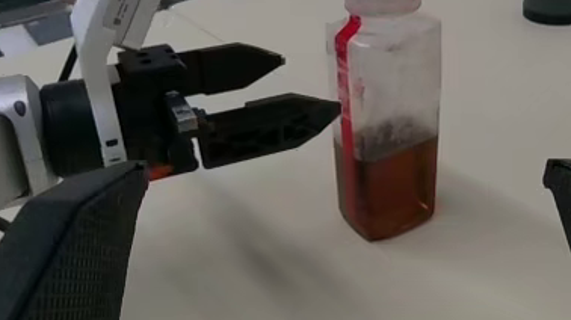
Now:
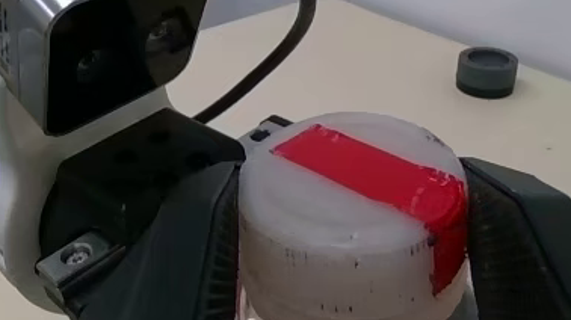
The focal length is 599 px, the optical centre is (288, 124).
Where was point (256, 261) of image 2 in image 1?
moved
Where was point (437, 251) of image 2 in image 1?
moved
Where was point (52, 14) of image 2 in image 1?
moved
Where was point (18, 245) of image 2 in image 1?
moved
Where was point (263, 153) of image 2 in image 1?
moved
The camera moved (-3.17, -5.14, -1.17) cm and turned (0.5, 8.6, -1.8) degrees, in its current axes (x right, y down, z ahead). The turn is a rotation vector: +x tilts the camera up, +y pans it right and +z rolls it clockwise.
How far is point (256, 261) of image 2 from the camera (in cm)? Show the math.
Match in image 1: it moved, so can't triangulate
Estimated depth ≈ 9.4 cm
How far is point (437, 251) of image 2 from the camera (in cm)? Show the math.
Match in image 1: it moved, so can't triangulate
Estimated depth ≈ 8.8 cm
